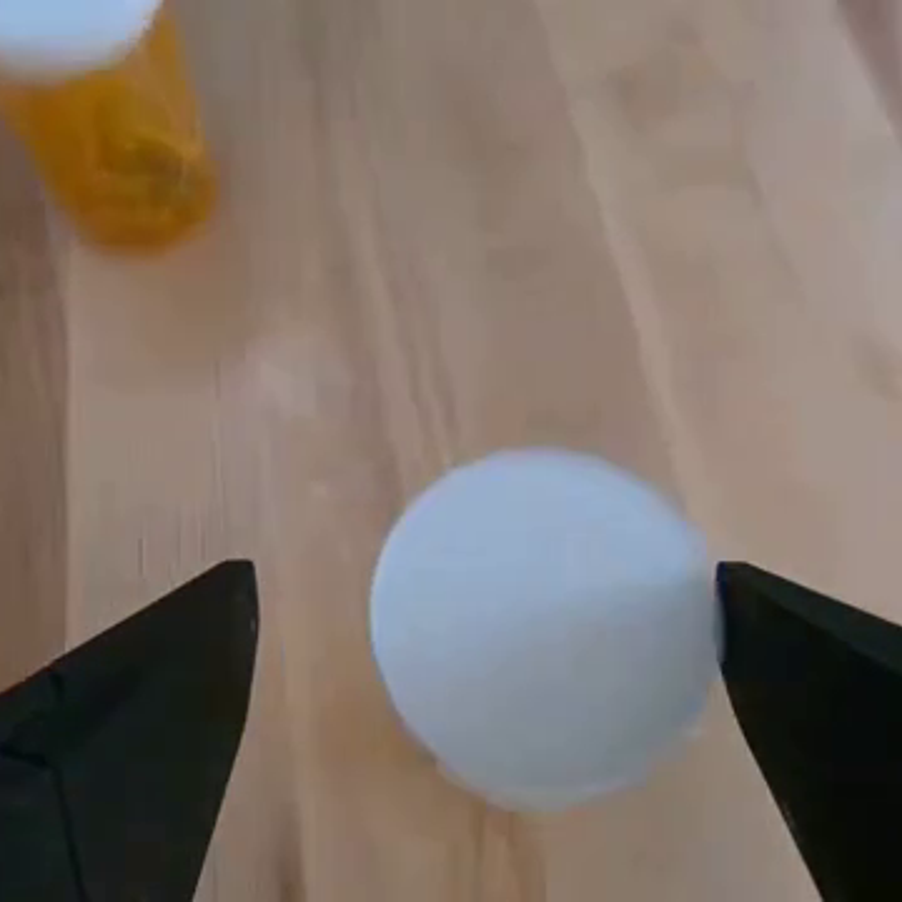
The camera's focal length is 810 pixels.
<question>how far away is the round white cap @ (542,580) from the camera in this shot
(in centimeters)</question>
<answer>10.4 cm.</answer>
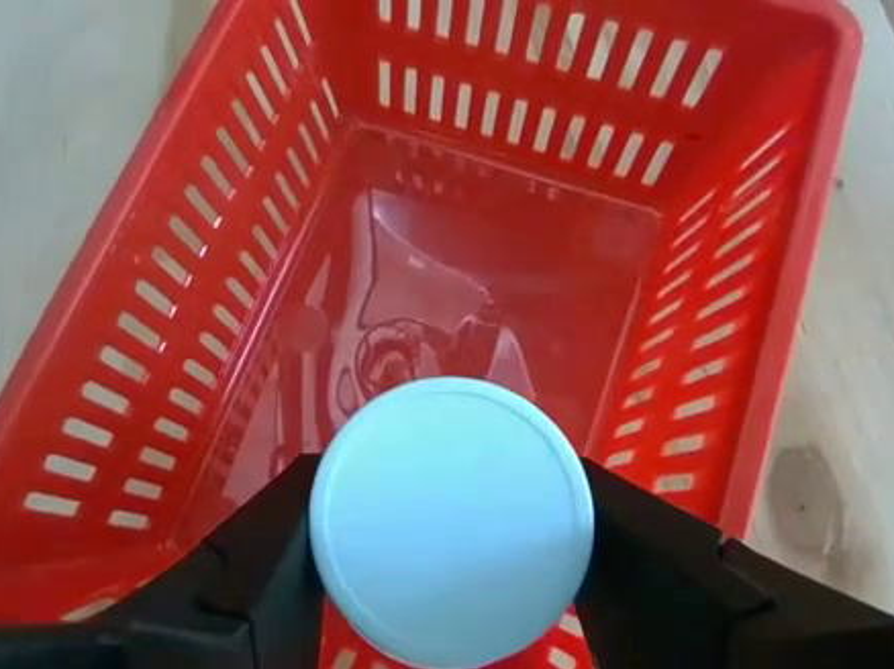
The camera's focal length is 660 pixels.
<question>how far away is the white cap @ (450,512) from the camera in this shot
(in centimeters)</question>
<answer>8.4 cm.</answer>
